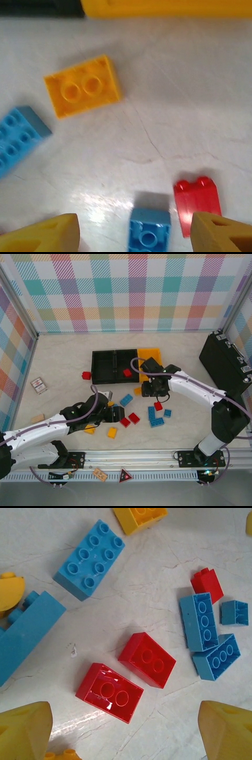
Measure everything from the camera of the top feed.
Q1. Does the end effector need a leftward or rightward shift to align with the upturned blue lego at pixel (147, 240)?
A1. The lateral correction needed for the upturned blue lego at pixel (147, 240) is to the right.

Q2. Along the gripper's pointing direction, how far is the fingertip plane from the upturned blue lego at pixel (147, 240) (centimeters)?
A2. The along-axis distance from the fingertips to the upturned blue lego at pixel (147, 240) works out to 5.5 cm.

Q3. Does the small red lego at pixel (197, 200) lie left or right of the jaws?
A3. With respect to the fingers, the small red lego at pixel (197, 200) is located on the right.

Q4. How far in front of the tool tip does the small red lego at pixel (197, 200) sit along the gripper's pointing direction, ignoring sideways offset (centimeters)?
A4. Along where the gripper points, the separation between its tips and the small red lego at pixel (197, 200) is 6.4 cm.

